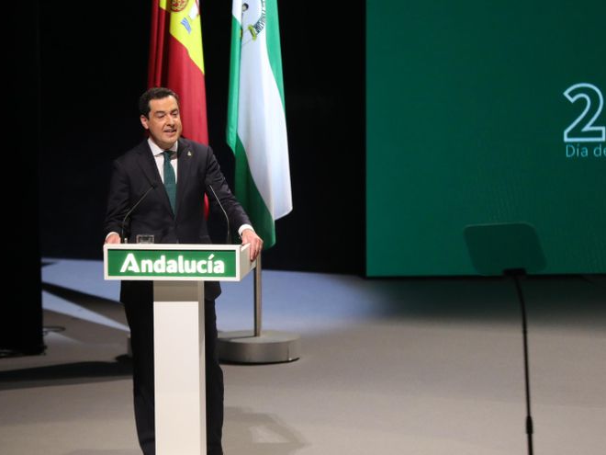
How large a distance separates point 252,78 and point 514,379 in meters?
2.24

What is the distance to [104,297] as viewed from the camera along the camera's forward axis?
16.7m

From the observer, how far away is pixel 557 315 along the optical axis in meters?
14.4

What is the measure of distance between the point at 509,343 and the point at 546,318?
1.75 metres

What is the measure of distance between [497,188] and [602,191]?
2.94ft

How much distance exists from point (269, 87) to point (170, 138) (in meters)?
4.64

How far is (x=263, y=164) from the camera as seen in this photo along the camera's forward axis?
11.5m

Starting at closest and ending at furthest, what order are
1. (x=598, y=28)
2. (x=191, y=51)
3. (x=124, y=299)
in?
(x=124, y=299)
(x=191, y=51)
(x=598, y=28)

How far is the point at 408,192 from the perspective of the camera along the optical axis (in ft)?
57.6

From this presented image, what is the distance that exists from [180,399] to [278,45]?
5.73 metres

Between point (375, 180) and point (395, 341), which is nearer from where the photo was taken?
point (395, 341)

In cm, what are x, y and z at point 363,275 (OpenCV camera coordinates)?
(53, 42, 1826)

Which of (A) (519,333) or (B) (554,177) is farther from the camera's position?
(B) (554,177)

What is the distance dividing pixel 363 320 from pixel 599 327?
67.3 inches

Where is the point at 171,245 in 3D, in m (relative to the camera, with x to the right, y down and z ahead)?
(-0.37, 0.05, 5.85)

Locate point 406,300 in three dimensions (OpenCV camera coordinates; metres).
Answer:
(0.79, 0.55, 15.94)

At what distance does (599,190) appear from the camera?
57.5 feet

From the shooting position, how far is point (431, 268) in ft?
58.4

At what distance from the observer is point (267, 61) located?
11493mm

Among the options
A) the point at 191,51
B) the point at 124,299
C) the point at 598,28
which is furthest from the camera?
the point at 598,28

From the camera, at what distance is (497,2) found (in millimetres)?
17121

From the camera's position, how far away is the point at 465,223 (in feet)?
57.4

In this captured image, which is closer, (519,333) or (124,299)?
(124,299)
